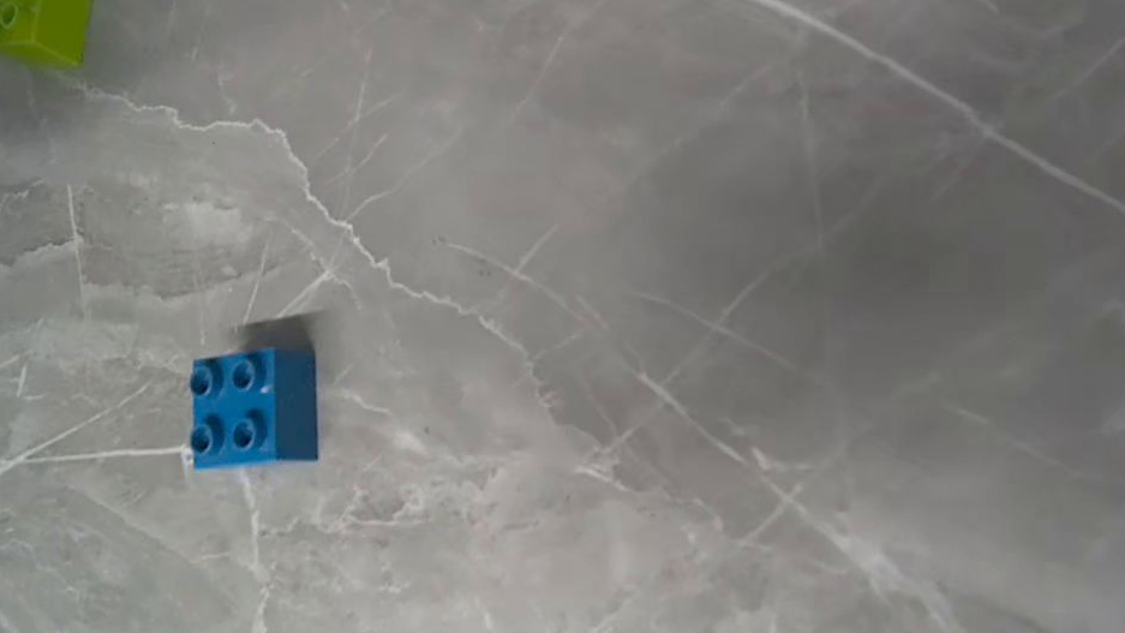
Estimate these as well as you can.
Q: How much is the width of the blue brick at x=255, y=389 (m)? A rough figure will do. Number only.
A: 0.04
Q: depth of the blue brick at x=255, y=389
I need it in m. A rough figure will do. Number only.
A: 0.24
